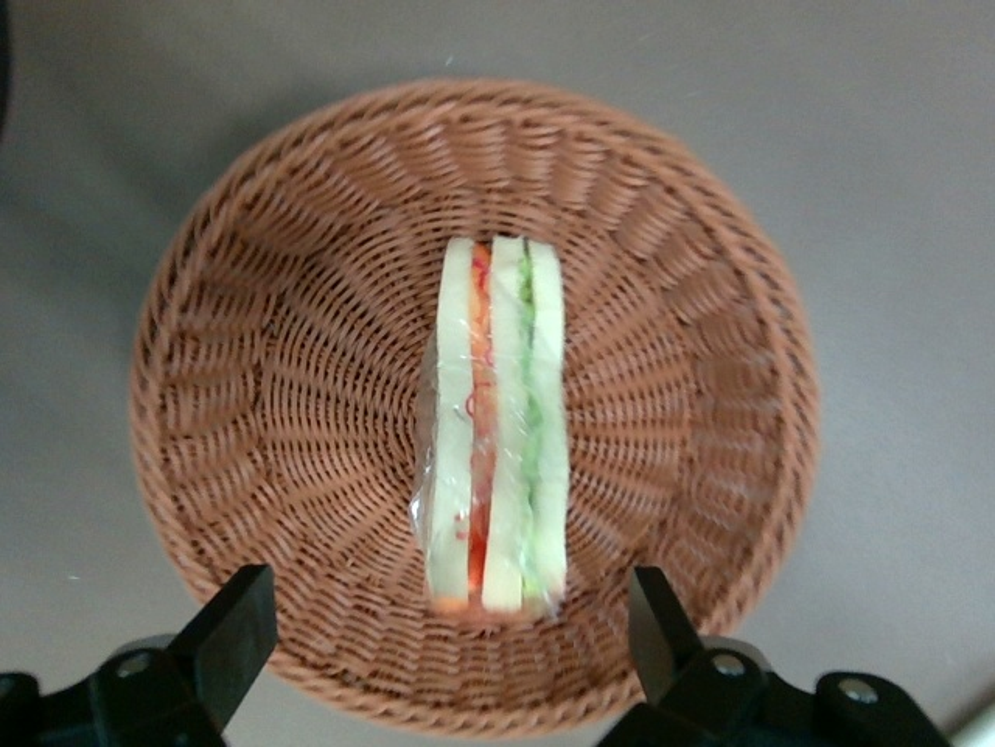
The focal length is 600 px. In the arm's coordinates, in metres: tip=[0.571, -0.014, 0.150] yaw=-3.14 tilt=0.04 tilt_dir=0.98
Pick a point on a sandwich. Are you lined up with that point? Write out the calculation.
Sandwich: at (493, 452)
Spot straight below the gripper: (473, 484)
Gap right in the image ≈ 0.008 m
Gap up in the image ≈ 0.011 m
Image right, in the arm's axes = (cos(yaw), sin(yaw)) = (cos(-3.14), sin(-3.14)) = (-1.000, -0.002)
Image up, in the arm's axes = (-sin(yaw), cos(yaw)) = (0.002, -1.000)
Move = gap right × image right + gap up × image up = 0.008 × (-1.000, -0.002) + 0.011 × (0.002, -1.000) = (-0.008, -0.011) m
New position = tip + move = (0.571, -0.014) + (-0.008, -0.011) = (0.563, -0.025) m
Length of the move = √((-0.008)² + (-0.011)²) = 0.014 m
Lined up (within 0.02 m)? 0.014 < 0.02, so yes
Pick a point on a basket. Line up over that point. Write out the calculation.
Basket: at (282, 389)
Spot straight below the gripper: (473, 484)
Gap right in the image ≈ -0.098 m
Gap up in the image ≈ 0.022 m
Image right, in the arm's axes = (cos(yaw), sin(yaw)) = (cos(-3.14), sin(-3.14)) = (-1.000, -0.002)
Image up, in the arm's axes = (-sin(yaw), cos(yaw)) = (0.002, -1.000)
Move = gap right × image right + gap up × image up = -0.098 × (-1.000, -0.002) + 0.022 × (0.002, -1.000) = (0.098, -0.022) m
New position = tip + move = (0.571, -0.014) + (0.098, -0.022) = (0.669, -0.036) m
Length of the move = √(0.098² + (-0.022)²) = 0.100 m
Lined up before moving (within 0.02 m)? 0.100 ≥ 0.02, so no
